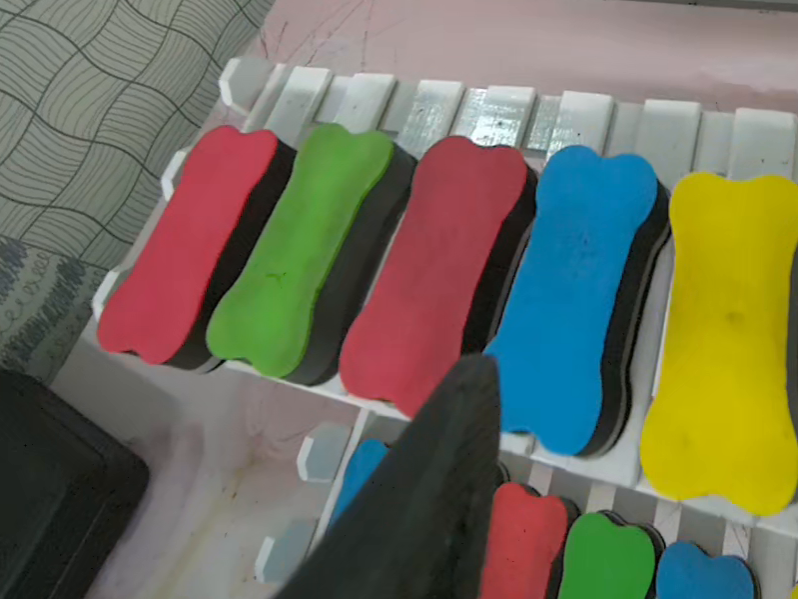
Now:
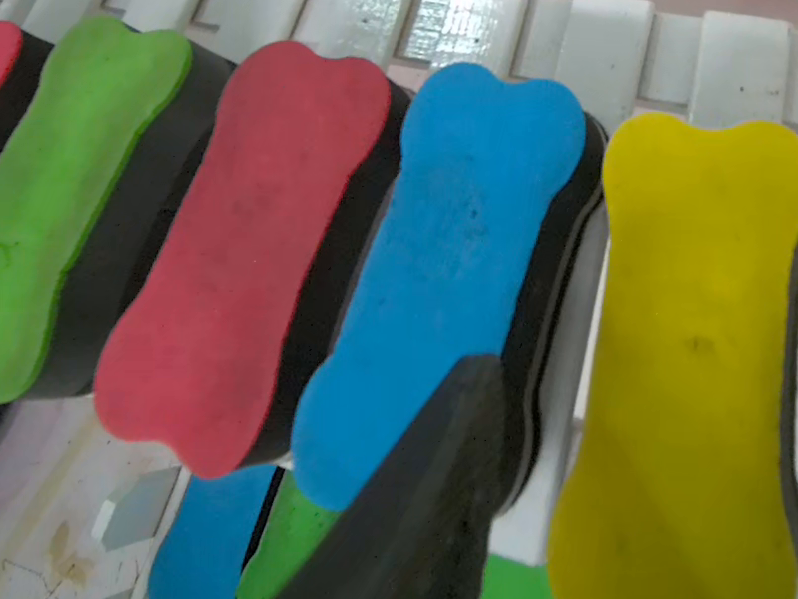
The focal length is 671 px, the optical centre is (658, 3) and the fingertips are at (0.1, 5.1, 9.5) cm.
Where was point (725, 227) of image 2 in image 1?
[749, 241]
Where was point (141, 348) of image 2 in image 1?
[370, 338]
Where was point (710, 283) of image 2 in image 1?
[740, 277]
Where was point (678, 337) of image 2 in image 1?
[720, 312]
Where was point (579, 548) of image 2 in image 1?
[658, 441]
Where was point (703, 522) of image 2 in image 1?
[740, 427]
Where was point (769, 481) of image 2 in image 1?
[781, 398]
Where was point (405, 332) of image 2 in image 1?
[542, 318]
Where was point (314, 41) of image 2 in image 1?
[471, 136]
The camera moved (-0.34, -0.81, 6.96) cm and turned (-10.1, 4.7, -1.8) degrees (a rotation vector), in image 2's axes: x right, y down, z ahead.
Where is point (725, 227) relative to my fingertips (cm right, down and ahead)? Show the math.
Match in image 1: (749, 241)
Lens distortion: small, but non-square pixels can throw off triangulation
Depth by eye ≈ 11.1 cm
Right of the camera ≈ 1.1 cm
Down from the camera ≈ 3.4 cm
Offset = (right, down, depth) - fingertips = (1.1, 3.4, 11.1) - (0.1, 5.1, 9.5) = (1.0, -1.7, 1.6) cm
Would the fingertips close on that exact spot? no
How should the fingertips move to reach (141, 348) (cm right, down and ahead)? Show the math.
Match in image 1: (370, 338)
Lens distortion: small
Without the rotation = (370, 338) rotated by (10.1, -4.7, 1.8) degrees = (316, 201)
Disparity in x = 316 - 141 = 175 px
Pixels from centre = 316 - 658 = -342 px
Depth = (focal length × move right - pixels from centre × move ahead) / disparity = (671 × (-0.34) - (-342) × 6.96) / 175 = (-228.14 - (-2380.32)) / 175 = 2152.18 / 175 = 12.3 cm
Right of the camera ≈ -9.5 cm
Down from the camera ≈ 5.9 cm
Offset = (right, down, depth) - fingertips = (-9.5, 5.9, 12.3) - (0.1, 5.1, 9.5) = (-9.6, 0.8, 2.8) cm
Would the fingertips close on that exact spot? no
